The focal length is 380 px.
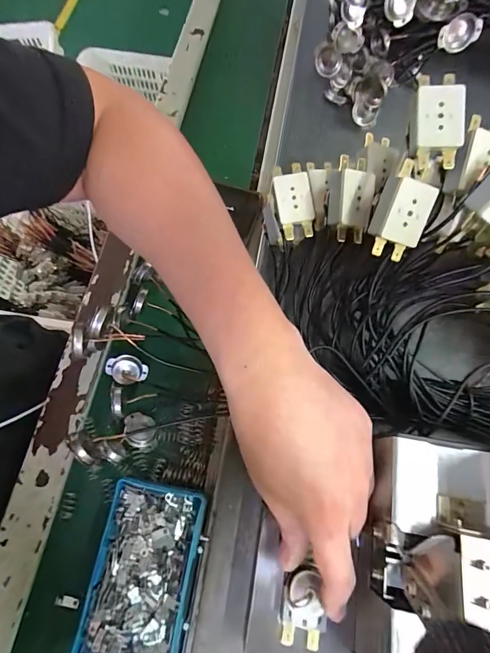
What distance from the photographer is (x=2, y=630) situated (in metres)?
0.289

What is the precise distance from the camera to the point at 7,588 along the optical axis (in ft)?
0.977

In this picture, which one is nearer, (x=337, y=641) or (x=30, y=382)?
(x=337, y=641)

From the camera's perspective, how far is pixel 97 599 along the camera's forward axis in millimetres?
280

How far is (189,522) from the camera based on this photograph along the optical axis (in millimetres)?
299

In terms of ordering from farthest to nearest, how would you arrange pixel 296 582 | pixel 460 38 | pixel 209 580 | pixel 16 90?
pixel 460 38, pixel 209 580, pixel 296 582, pixel 16 90

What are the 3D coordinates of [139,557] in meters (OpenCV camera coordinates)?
(-0.079, 0.170, 0.293)

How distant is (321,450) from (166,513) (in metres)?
0.164

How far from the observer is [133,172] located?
25.2cm

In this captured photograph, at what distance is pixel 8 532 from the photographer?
30.9cm

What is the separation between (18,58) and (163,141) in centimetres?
9.2

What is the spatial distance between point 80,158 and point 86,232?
0.833 m

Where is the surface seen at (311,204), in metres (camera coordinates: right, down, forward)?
(0.051, -0.094, 0.281)

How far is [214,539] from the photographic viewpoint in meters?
0.287

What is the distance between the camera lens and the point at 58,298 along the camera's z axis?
2.842 ft

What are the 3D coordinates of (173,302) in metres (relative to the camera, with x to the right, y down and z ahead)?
(-0.064, -0.023, 0.336)

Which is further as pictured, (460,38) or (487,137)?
(460,38)

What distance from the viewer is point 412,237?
0.763ft

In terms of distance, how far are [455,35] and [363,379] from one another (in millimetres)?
324

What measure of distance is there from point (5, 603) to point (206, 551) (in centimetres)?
15.5

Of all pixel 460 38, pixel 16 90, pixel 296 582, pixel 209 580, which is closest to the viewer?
pixel 16 90

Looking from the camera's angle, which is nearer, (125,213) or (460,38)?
(125,213)
